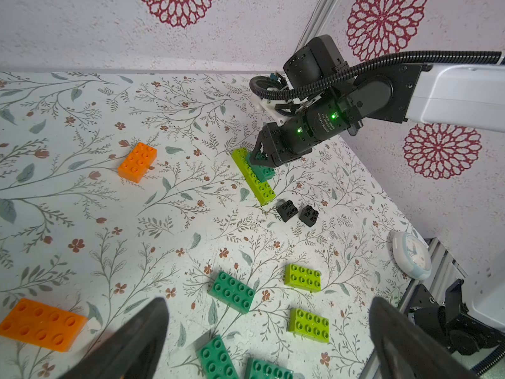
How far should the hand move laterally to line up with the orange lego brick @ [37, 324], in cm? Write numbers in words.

twenty-four centimetres to the left

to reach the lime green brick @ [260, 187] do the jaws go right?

no

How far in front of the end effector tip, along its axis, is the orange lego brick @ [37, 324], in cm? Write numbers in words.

seven centimetres

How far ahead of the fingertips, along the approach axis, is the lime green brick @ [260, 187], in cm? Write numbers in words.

thirty-three centimetres

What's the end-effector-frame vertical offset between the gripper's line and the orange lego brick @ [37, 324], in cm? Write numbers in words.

thirteen centimetres down

